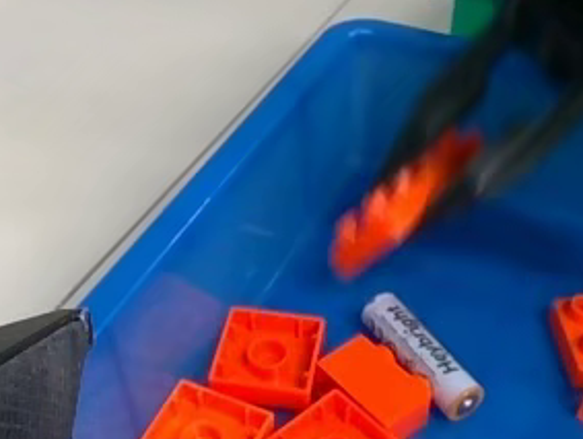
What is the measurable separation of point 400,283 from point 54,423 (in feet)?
0.690

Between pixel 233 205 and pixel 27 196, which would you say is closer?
pixel 233 205

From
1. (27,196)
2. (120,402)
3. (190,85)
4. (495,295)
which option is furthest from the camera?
(190,85)

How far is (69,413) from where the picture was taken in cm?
9.1

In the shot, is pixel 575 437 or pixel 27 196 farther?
pixel 27 196

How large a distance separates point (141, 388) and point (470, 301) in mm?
121

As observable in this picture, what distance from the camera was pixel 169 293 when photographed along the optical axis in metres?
0.222

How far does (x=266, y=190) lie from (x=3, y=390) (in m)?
0.197

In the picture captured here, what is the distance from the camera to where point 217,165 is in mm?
243

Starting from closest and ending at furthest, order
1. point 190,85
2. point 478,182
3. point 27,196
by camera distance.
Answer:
1. point 478,182
2. point 27,196
3. point 190,85

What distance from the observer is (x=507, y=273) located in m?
0.292

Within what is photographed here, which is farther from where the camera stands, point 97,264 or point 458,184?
point 97,264

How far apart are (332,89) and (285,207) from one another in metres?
0.051

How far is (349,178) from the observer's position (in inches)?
13.07

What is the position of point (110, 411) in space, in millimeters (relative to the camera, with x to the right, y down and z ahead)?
(-46, 49, 206)

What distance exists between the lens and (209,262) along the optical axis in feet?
0.788

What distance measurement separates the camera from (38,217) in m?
0.327

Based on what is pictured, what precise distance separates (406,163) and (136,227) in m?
0.113

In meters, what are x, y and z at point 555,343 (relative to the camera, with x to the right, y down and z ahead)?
(0.087, 0.041, 0.266)

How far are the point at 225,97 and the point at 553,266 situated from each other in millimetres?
179

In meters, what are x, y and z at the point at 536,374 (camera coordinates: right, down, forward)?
(0.078, 0.049, 0.256)

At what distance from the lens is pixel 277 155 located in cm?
27.1

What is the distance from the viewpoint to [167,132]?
373mm
